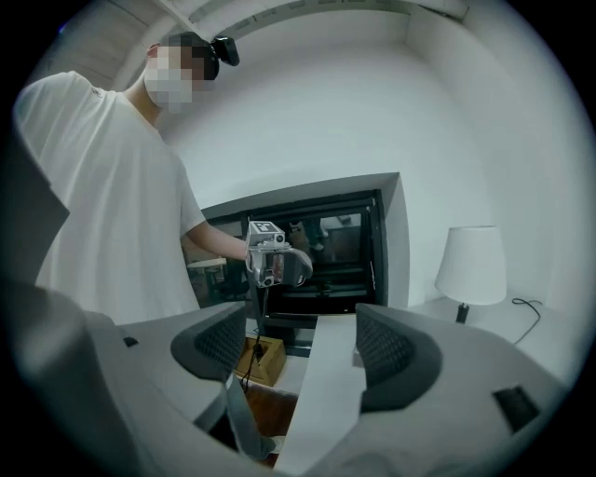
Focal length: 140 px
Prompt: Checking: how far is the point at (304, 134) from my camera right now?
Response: 59.7 cm

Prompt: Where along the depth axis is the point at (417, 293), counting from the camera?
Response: 50.0 cm

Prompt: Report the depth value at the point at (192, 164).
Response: 80.6 cm

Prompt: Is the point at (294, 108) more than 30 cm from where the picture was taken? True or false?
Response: True

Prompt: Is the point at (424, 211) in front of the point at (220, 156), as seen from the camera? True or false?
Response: True

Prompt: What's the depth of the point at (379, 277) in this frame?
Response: 80.6 cm

